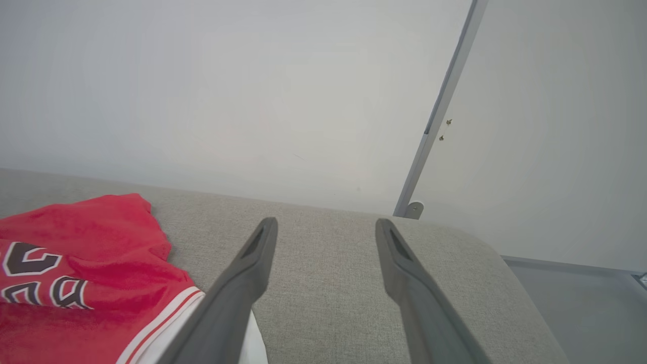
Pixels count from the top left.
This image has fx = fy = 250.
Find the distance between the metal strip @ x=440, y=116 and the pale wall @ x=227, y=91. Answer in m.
Straight line: 0.419 m.
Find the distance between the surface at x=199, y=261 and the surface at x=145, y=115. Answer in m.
Straight line: 0.355 m.
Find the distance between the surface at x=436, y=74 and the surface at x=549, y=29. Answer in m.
Straight line: 0.217 m.
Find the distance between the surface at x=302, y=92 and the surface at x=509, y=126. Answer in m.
Straight line: 0.448 m.
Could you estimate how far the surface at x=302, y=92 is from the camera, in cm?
That's 45.6 cm.
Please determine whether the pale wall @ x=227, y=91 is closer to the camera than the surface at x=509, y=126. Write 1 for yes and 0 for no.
1
